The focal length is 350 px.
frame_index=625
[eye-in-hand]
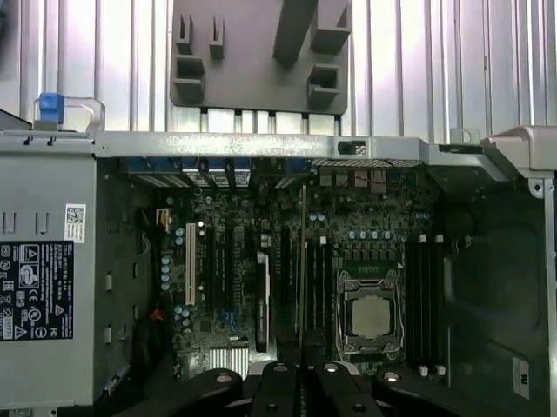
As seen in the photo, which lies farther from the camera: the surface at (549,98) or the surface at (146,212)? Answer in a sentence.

Between the surface at (549,98) and the surface at (146,212), the one lying at greater depth is the surface at (549,98).

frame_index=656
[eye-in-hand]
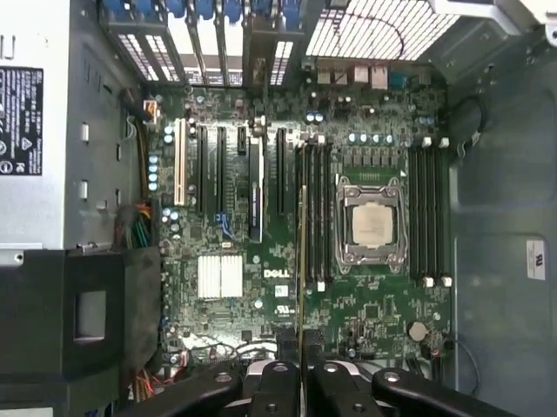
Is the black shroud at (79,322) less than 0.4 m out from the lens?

yes

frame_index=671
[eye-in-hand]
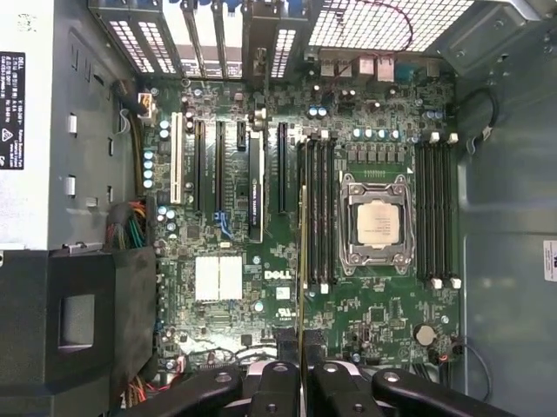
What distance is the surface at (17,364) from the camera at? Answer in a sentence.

Measured from the camera, the surface at (17,364) is 0.178 m away.

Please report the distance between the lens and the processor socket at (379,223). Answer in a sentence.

As far as I can tell, the processor socket at (379,223) is 0.347 m from the camera.

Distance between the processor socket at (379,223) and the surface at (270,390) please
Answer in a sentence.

The estimated distance from the surface at (270,390) to the processor socket at (379,223) is 0.270 m.

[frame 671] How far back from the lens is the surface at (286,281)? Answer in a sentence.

From where the picture was taken, the surface at (286,281) is about 0.344 m away.

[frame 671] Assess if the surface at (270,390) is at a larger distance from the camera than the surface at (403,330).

no

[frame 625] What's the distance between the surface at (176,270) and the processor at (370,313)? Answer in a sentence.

The processor at (370,313) lies at a distance from the surface at (176,270) of about 0.220 m.

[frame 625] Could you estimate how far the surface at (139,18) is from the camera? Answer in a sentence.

The depth of the surface at (139,18) is 0.396 m.

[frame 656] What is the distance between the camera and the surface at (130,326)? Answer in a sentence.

Measured from the camera, the surface at (130,326) is 0.243 m away.

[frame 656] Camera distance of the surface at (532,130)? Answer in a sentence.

Measured from the camera, the surface at (532,130) is 0.272 m away.

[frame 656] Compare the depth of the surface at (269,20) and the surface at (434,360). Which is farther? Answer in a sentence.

Of the two, the surface at (269,20) and the surface at (434,360), the farther is the surface at (434,360).

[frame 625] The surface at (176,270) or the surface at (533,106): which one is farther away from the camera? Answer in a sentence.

Looking at the surface at (176,270) and the surface at (533,106), the one further back is the surface at (533,106).

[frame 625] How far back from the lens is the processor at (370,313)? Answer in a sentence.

The range from the camera to the processor at (370,313) is 0.385 m.

